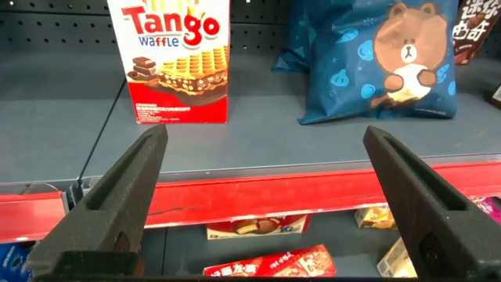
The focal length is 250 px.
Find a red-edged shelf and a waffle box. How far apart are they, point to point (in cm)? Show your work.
Red-edged shelf: pixel (274, 192), depth ~ 23.3 cm
Waffle box: pixel (176, 59), depth ~ 23.1 cm
Difference in the image plane ~ 15.1 cm
Depth difference = 23.3 - 23.1 = 0.2 cm
Straight-line distance = sqrt(difference in the image plane**2 + depth difference**2) = sqrt(15.1**2 + 0.2**2) = 15.1 cm
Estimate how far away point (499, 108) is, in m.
0.360
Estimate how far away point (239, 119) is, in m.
0.288
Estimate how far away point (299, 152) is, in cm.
25.0
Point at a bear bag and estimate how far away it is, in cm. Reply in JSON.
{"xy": [376, 59], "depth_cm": 25.7}
